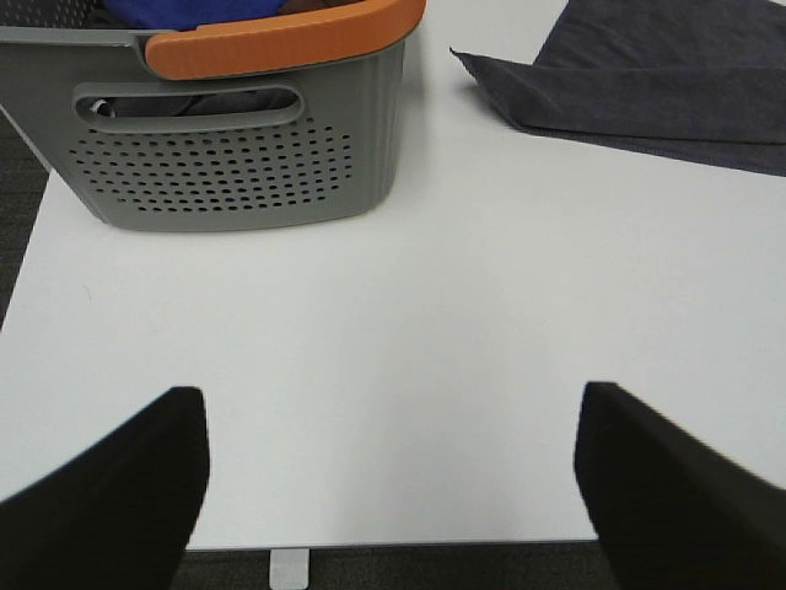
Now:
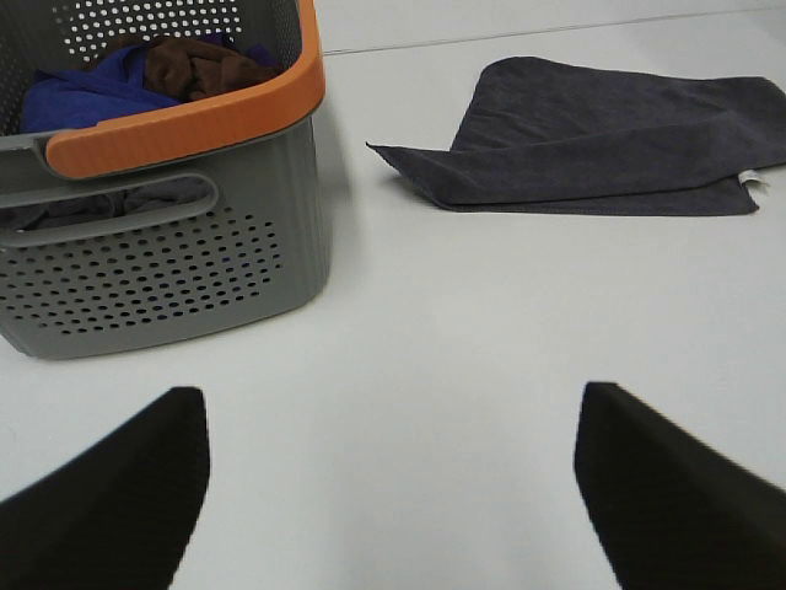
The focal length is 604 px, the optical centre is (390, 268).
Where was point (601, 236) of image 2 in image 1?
[674, 183]
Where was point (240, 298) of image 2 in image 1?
[307, 200]
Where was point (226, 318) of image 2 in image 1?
[293, 216]
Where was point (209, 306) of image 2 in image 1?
[277, 204]
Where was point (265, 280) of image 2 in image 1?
[334, 187]
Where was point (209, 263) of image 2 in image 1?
[284, 166]
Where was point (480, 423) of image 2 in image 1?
[519, 354]
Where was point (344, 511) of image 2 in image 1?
[383, 414]
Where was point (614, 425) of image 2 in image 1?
on the gripper
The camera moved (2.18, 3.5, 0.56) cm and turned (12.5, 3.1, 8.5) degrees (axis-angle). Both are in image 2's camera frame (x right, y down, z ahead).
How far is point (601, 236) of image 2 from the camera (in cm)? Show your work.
In image 1: (674, 183)
Lens distortion: small
Without the rotation = (674, 183) rotated by (-12.5, -3.1, -8.5) degrees = (626, 278)
Parallax in y = 278 − 236 = 42 px
Pixels from centre = 278 − 268 = 10 px
Depth = (focal length × move down − pixels from centre × move ahead) ÷ parallax = (604 × 3.5 − 10 × 0.56) ÷ 42 = (2114 − 5.6) ÷ 42 = 2108.4 ÷ 42 = 50.2 cm
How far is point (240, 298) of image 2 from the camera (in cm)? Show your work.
In image 1: (307, 200)
Lens distortion: small
Without the rotation = (307, 200) rotated by (-12.5, -3.1, -8.5) degrees = (274, 347)
Parallax in y = 347 − 298 = 49 px
Pixels from centre = 347 − 268 = 79 px
Depth = (focal length × move down − pixels from centre × move ahead) ÷ parallax = (604 × 3.5 − 79 × 0.56) ÷ 49 = (2114 − 44.24) ÷ 49 = 2069.76 ÷ 49 = 42.2 cm
